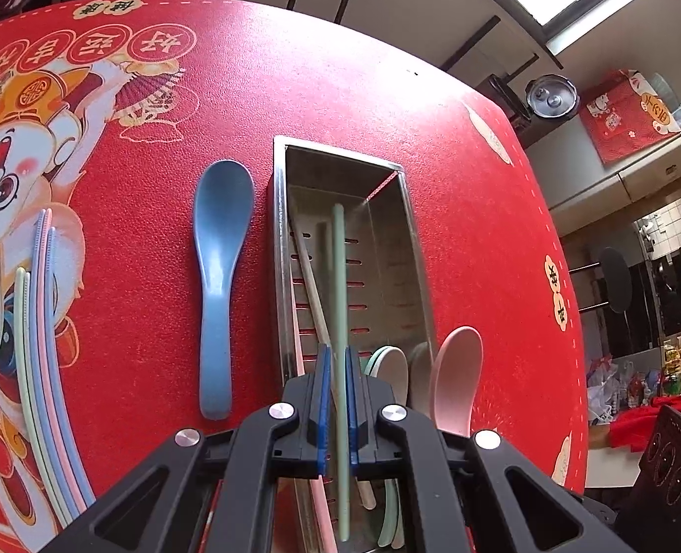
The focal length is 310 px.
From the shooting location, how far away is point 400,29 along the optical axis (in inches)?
35.68

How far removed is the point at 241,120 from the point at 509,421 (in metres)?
0.367

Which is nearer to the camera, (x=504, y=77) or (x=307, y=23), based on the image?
(x=307, y=23)

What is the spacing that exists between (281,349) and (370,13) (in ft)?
4.075

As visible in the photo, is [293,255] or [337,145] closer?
[293,255]

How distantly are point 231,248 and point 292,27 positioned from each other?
31.4cm

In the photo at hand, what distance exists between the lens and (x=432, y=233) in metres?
0.266

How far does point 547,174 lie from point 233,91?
1.807m

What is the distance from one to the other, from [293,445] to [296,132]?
0.228 m

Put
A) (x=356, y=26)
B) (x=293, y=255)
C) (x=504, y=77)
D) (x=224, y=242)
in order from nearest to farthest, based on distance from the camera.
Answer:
1. (x=224, y=242)
2. (x=293, y=255)
3. (x=356, y=26)
4. (x=504, y=77)

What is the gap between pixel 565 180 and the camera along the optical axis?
129.4cm

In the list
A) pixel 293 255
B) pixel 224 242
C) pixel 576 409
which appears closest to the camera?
pixel 224 242

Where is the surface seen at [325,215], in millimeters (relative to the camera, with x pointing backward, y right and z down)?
(-214, -11, -43)

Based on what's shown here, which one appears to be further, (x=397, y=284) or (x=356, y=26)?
(x=356, y=26)

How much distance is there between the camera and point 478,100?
45.7cm

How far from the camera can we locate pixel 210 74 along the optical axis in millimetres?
208

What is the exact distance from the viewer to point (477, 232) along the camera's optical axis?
30.3 centimetres

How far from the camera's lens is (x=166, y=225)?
161 mm

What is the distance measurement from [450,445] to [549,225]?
0.502 m

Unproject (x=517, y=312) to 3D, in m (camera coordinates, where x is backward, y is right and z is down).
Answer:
(-0.300, 0.198, 0.041)

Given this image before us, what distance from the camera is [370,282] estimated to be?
0.707 ft

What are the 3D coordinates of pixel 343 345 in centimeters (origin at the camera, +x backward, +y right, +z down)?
(-18.6, 0.2, 4.3)

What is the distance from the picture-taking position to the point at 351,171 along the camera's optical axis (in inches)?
7.89
